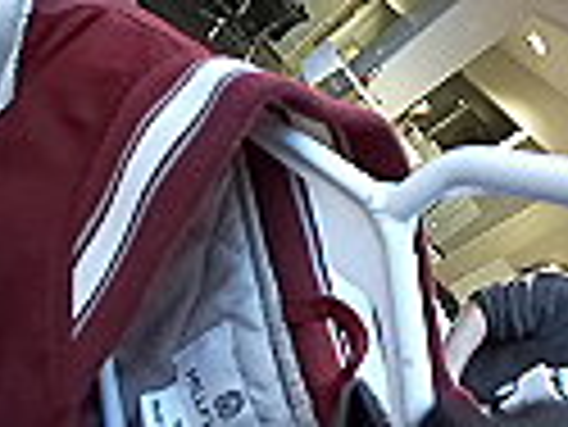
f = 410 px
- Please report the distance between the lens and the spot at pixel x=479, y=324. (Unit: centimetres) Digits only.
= 96.3
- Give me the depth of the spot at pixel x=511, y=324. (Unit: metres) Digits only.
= 0.935
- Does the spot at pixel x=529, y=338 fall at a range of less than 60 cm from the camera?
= Nope
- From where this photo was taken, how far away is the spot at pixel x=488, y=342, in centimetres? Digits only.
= 95.9
